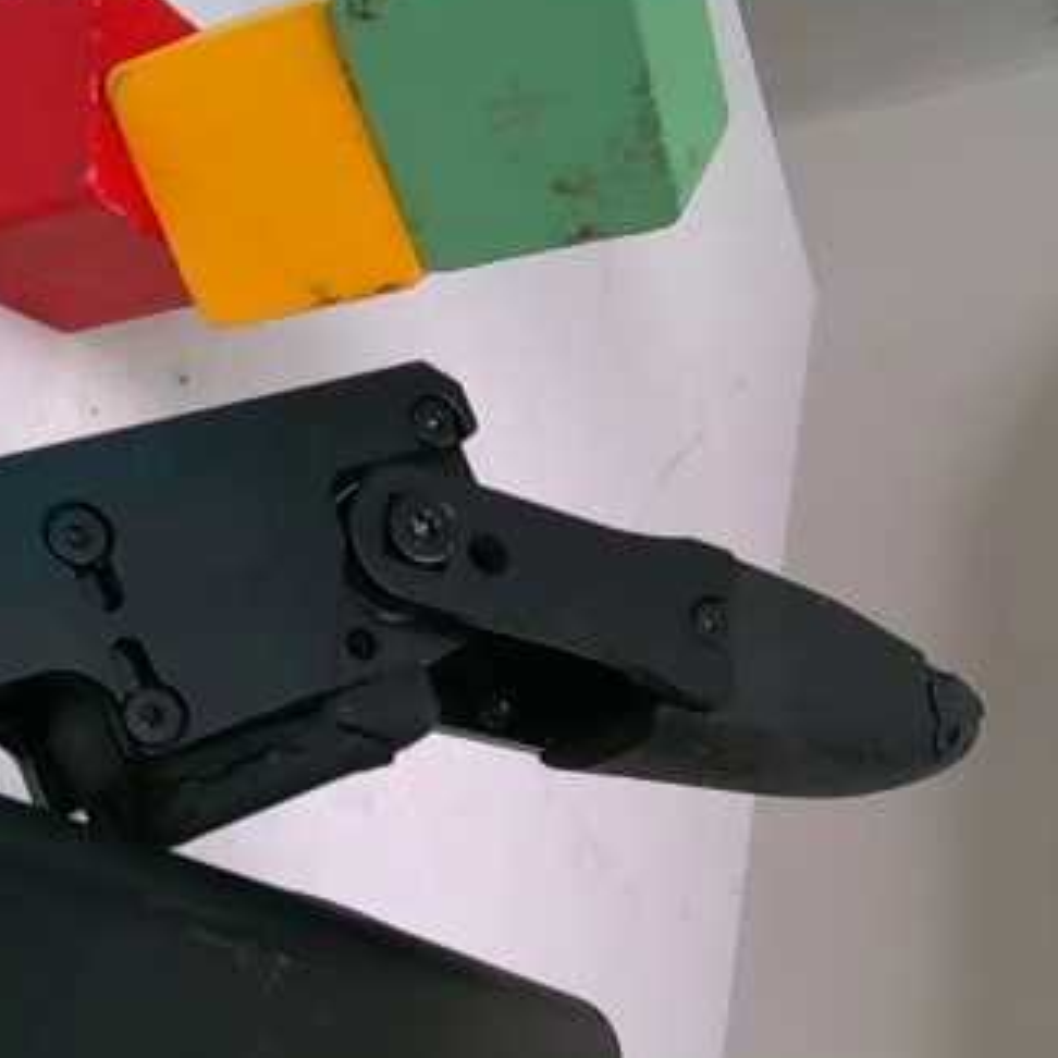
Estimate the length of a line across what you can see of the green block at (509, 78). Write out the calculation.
True span ≈ 6.2 cm
Opposite edges: (368, 107), (713, 38)
Span in pixels = √((713 − 368)² + (107 − 38)²) = 352 px
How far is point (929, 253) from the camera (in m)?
1.052
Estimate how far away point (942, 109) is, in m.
1.166
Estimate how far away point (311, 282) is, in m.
0.233
